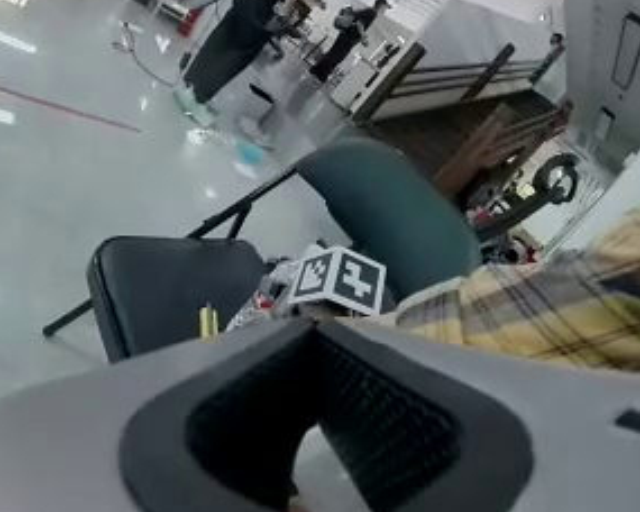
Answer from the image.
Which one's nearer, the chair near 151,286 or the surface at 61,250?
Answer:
chair near 151,286
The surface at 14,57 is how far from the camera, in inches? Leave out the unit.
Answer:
42.2
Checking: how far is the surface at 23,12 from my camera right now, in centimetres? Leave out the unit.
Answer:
126.7
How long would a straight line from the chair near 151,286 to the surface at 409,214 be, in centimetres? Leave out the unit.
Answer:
47.4
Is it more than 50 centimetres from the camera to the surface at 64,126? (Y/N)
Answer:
Y.
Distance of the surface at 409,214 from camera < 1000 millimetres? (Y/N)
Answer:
Y.
